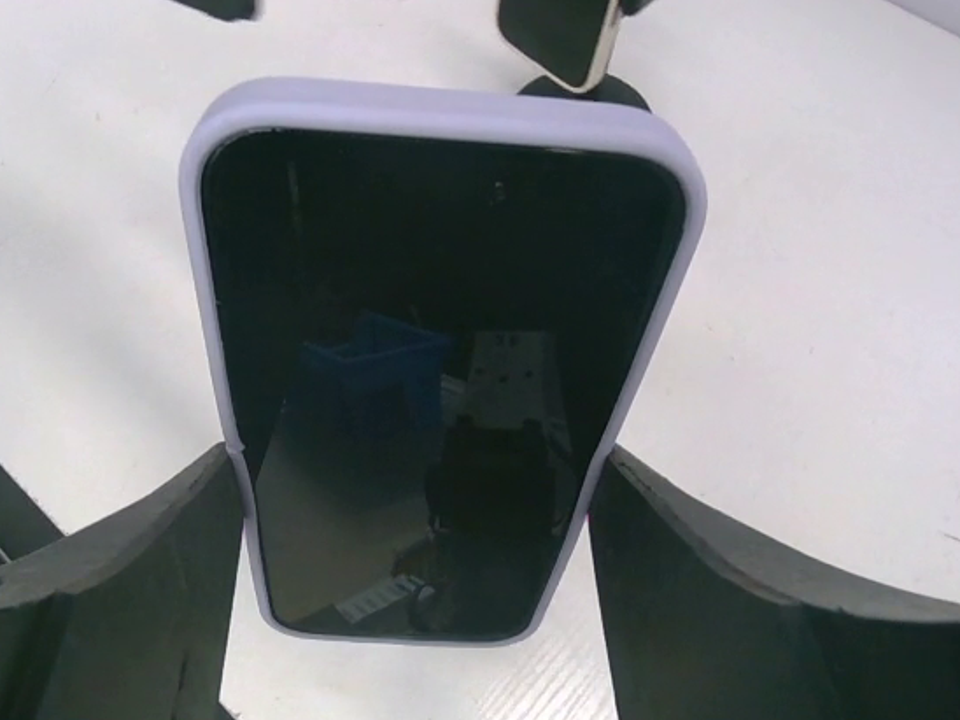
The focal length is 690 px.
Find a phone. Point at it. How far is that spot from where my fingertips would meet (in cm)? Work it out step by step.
Where the fingertips would meet: pixel (421, 458), depth ≈ 14.9 cm
Phone: pixel (438, 272), depth ≈ 10.5 cm
Ahead = object depth − fingertip depth = 10.5 − 14.9 = -4.4 cm
Right of the fingertips ≈ 0.3 cm
Down from the fingertips ≈ -3.4 cm
Total distance = √(ahead² + right² + down²) = √((-4.4)² + 0.3² + (-3.4)²) = 5.6 cm
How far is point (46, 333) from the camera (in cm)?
46.5
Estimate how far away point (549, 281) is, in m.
0.105
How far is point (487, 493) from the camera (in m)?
0.140
